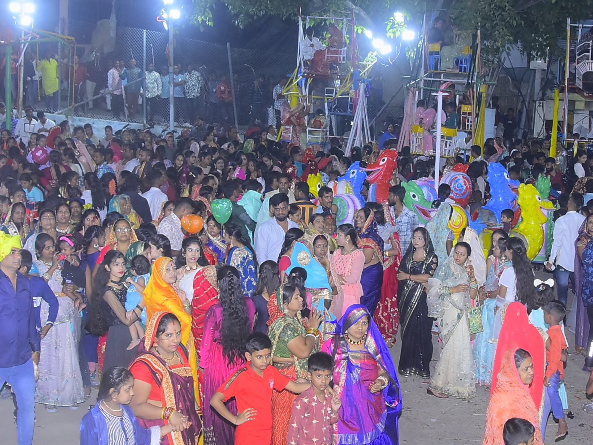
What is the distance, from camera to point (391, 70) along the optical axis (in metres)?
23.0

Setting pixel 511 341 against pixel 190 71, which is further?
pixel 190 71

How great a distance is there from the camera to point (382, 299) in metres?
10.00

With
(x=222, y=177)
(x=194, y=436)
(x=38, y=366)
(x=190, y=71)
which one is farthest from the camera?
(x=190, y=71)

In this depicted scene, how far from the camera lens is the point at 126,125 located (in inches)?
856

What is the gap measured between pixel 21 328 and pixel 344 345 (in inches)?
92.0

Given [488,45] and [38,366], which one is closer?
[38,366]

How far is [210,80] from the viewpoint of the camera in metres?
25.4

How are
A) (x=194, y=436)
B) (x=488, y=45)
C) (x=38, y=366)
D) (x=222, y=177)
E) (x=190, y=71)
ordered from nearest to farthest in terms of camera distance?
1. (x=194, y=436)
2. (x=38, y=366)
3. (x=222, y=177)
4. (x=488, y=45)
5. (x=190, y=71)

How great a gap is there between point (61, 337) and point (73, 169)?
5.87m

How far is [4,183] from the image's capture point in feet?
37.6

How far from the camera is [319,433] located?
5.56 m

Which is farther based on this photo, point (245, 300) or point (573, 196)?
point (573, 196)

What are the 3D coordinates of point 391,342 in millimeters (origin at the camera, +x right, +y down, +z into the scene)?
(1056, 1329, 10122)

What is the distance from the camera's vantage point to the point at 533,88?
85.3ft

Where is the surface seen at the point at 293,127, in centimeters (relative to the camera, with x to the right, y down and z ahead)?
(-6, -202, 1937)

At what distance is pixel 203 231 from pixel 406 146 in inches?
364

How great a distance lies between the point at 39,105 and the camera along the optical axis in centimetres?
2331

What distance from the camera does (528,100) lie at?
26235 millimetres

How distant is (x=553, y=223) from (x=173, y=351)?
718 centimetres

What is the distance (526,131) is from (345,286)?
18.6m

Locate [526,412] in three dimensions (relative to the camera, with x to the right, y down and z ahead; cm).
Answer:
(135, 112, 529)

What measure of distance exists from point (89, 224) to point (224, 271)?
329 centimetres
